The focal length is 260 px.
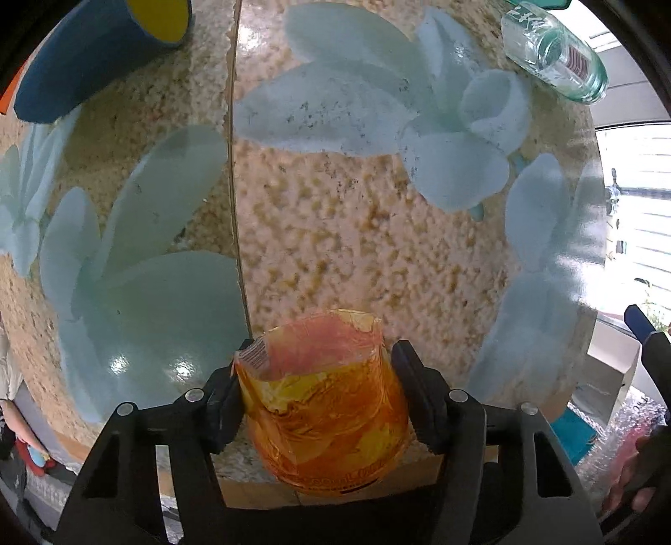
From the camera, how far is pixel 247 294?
0.377ft

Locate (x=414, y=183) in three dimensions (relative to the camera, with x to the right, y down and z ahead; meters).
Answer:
(0.040, -0.046, 0.112)

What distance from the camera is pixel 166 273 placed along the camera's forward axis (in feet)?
0.355

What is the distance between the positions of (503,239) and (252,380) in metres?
0.145

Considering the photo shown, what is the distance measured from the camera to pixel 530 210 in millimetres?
122

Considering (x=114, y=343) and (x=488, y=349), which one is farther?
(x=488, y=349)

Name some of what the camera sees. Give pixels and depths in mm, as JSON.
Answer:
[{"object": "orange cup", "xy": [324, 406], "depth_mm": 74}]

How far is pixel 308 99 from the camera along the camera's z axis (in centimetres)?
9.8

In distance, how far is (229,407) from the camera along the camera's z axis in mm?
74

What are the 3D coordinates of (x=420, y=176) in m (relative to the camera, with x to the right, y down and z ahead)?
(0.043, -0.049, 0.111)

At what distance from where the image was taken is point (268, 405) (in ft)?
0.243

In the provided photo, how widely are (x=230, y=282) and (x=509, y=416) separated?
126 millimetres

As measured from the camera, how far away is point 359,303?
12.2 centimetres

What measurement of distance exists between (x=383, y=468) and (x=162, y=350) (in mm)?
123

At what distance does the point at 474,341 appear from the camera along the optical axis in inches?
5.35

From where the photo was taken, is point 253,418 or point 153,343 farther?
point 153,343

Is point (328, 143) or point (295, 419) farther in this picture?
point (328, 143)

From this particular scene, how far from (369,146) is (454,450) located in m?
0.120
